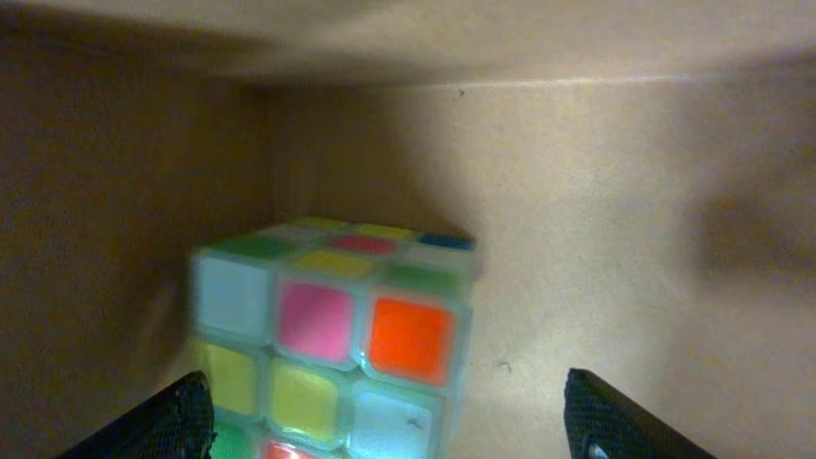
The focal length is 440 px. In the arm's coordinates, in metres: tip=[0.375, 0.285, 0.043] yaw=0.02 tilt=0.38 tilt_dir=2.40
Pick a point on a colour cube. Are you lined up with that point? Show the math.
Colour cube: pixel (334, 311)
Where the gripper would land: (377, 395)
Offset right in the picture ≈ -0.010 m
Offset up in the picture ≈ 0.018 m
Picture right, in the arm's axes = (cos(yaw), sin(yaw)) = (cos(0.02), sin(0.02)) = (1.000, 0.020)
Picture up, in the arm's axes = (-sin(yaw), cos(yaw)) = (-0.020, 1.000)
Move = offset right · picture right + offset up · picture up = -0.010 · (1.000, 0.020) + 0.018 · (-0.020, 1.000) = (-0.010, 0.018) m
Target = tip + move = (0.375, 0.285) + (-0.010, 0.018) = (0.365, 0.303) m
Length of the move = √((-0.010)² + 0.018²) = 0.021 m
Lined up (within 0.02 m)? 0.021 ≥ 0.02, so no
